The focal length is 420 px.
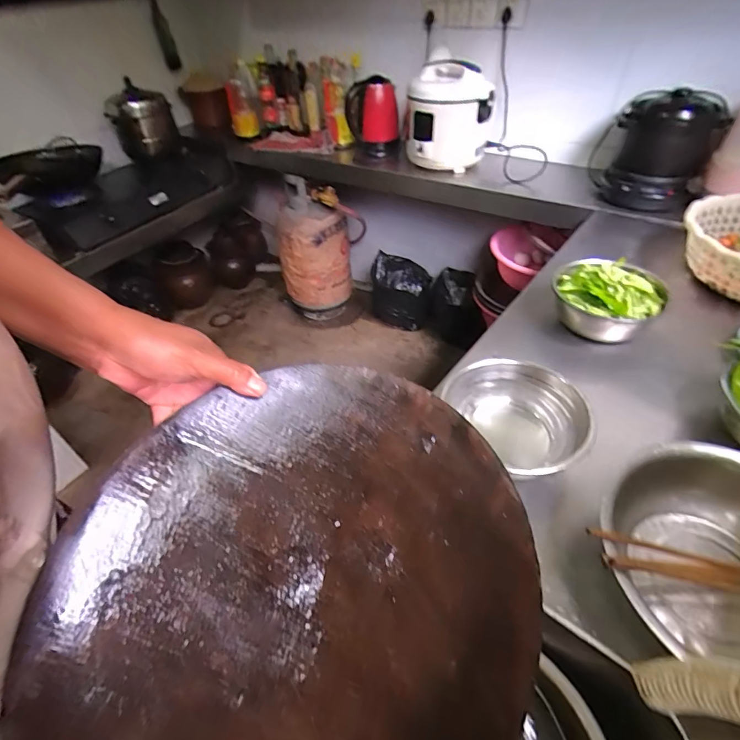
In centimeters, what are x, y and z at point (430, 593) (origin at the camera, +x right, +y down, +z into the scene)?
(5.4, 20.2, 37.7)

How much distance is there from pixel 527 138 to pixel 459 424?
69.21 inches

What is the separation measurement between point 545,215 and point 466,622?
3.704 ft

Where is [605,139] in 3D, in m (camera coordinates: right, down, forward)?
(0.667, -0.653, 1.184)

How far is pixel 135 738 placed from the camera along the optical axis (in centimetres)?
27.7

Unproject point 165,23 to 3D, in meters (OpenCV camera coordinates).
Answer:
(-0.877, -1.484, 1.791)

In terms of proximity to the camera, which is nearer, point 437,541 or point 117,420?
point 437,541

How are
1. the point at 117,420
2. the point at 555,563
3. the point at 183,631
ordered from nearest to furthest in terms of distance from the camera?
the point at 183,631 → the point at 555,563 → the point at 117,420

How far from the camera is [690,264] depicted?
34.14 inches

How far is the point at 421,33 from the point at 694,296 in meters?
1.205

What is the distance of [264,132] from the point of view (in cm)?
175.3

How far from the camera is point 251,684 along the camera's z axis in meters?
0.310

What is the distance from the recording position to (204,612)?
0.306 m

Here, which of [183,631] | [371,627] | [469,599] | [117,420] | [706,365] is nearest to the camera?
[183,631]

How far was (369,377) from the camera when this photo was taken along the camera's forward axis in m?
0.390

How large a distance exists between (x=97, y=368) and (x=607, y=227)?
120.2 centimetres

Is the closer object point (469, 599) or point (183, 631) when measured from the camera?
point (183, 631)

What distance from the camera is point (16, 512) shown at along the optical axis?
26.3cm

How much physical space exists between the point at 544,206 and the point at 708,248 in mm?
450

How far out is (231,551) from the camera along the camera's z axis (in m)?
0.320

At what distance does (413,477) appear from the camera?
1.285 ft

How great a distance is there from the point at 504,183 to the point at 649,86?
41.3cm
